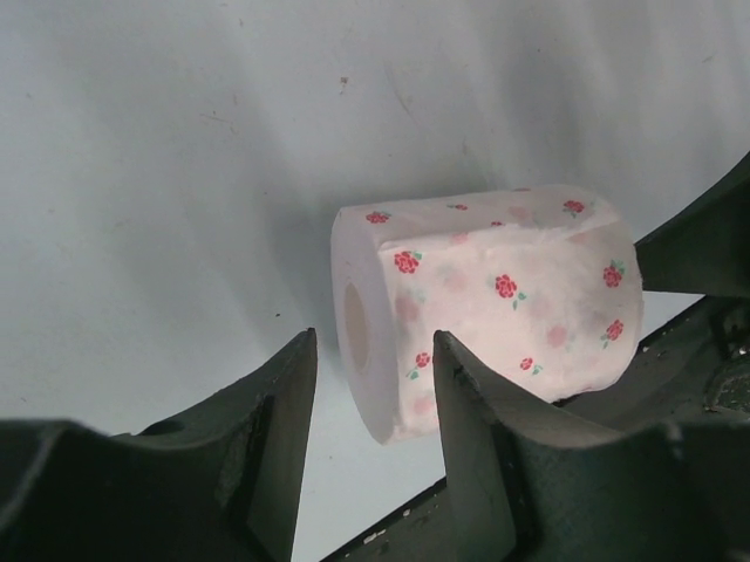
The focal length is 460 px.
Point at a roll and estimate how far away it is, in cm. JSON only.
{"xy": [492, 294], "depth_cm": 17.6}
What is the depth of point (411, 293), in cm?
16.8
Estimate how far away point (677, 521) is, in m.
0.034
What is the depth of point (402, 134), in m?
0.260
